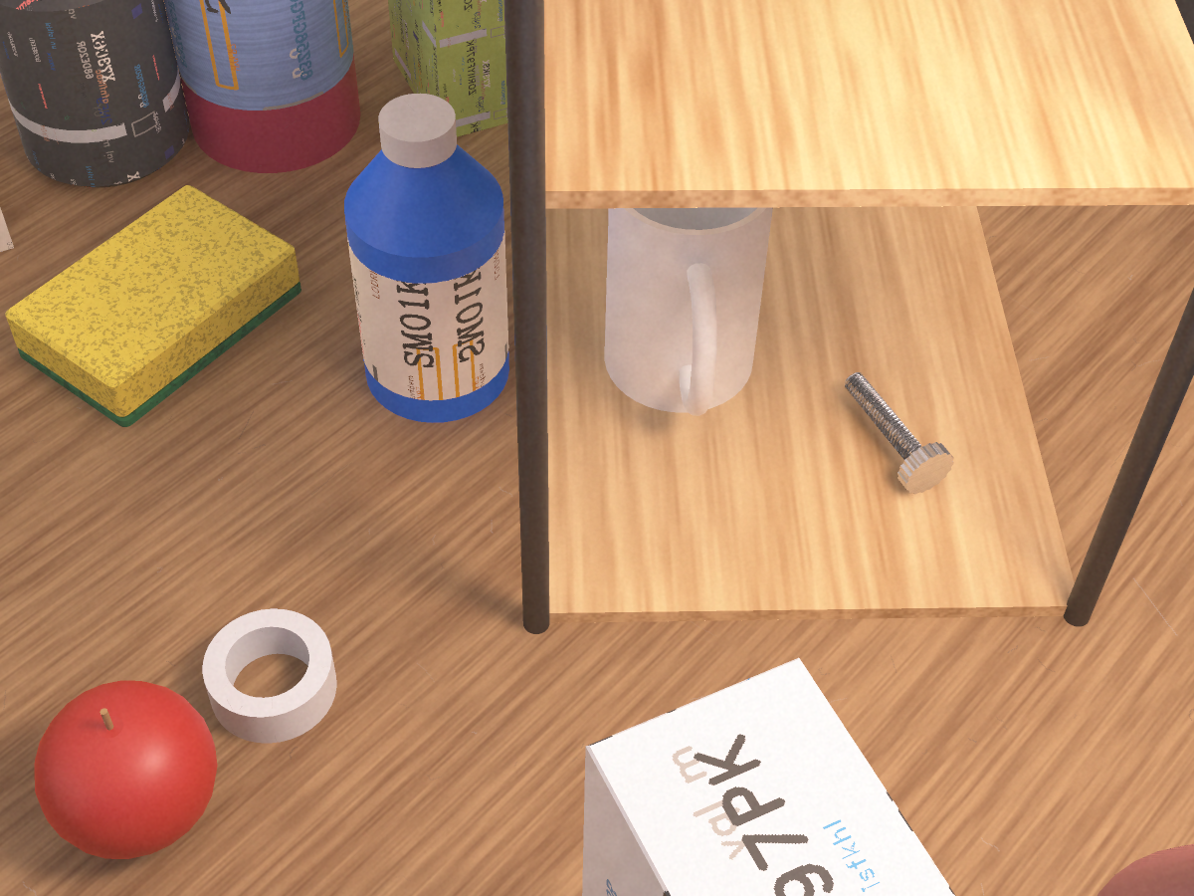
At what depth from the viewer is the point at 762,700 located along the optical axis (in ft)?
1.415

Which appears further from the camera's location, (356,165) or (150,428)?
(356,165)

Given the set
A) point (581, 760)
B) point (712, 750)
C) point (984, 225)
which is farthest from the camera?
point (984, 225)

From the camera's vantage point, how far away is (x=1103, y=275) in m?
0.811

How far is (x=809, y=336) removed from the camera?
77.1cm

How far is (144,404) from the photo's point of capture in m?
0.739

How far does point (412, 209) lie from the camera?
2.169ft

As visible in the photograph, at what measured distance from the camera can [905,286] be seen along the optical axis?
794mm

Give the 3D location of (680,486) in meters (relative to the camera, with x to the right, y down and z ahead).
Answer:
(0.035, 0.016, 0.713)

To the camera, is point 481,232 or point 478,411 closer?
point 481,232

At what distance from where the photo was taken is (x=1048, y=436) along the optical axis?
2.440 ft

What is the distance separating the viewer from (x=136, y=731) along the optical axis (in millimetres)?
575

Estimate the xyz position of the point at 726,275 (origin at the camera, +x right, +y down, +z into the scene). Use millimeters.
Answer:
(53, -70, 680)

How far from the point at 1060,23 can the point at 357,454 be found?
34.3 cm

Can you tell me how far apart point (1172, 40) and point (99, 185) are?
0.519m

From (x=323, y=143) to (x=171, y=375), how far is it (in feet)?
0.555

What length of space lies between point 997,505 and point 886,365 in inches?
3.50

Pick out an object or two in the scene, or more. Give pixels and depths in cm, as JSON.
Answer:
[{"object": "mug", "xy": [678, 289], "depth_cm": 68.2}, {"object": "bolt", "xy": [915, 456], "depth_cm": 69.7}]
